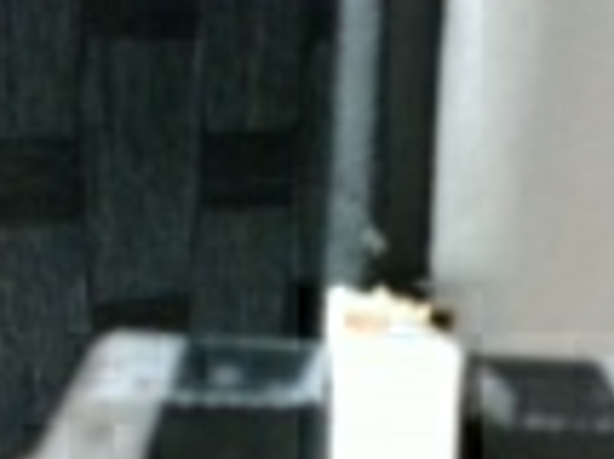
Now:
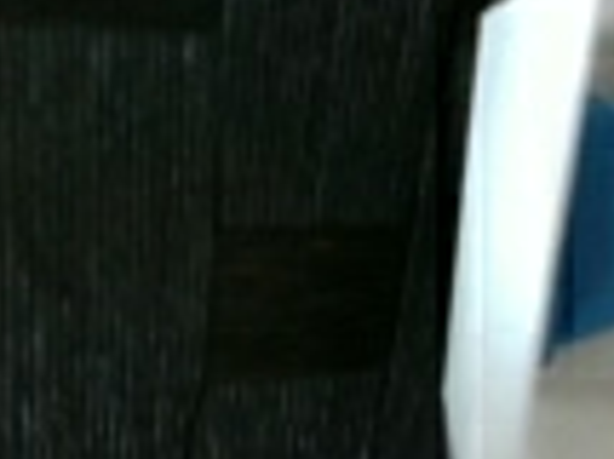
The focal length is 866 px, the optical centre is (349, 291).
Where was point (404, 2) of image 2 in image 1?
[53, 14]
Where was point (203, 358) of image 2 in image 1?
out of view
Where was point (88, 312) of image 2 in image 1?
out of view
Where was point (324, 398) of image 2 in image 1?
[49, 236]
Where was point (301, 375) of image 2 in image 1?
[31, 222]
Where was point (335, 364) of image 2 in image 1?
[52, 216]
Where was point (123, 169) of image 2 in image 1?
out of view
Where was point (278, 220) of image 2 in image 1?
out of view
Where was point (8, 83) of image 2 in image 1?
out of view
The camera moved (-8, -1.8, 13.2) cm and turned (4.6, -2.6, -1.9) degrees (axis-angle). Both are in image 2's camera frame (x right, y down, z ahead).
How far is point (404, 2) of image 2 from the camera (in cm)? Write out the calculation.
Same point in image 1: (53, 14)
Lens distortion: small
Corrected for the turn = (53, 14) rotated by (-4.6, 2.6, 1.9) degrees = (110, 84)
Parallax in x = 110 - 404 = -294 px
Pixels from centre = 110 - 349 = -239 px
Depth = (focal length * move right - pixels from centre * move ahead) / parallax = (866 * (-8) - (-239) * 13.2) / (-294) = (-6928 - (-3154.8)) / (-294) = -3773.2 / (-294) = 12.8 cm
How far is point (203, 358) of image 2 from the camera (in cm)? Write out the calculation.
Same point in image 1: out of view, so can't triangulate
Estimated depth ≈ 14.9 cm
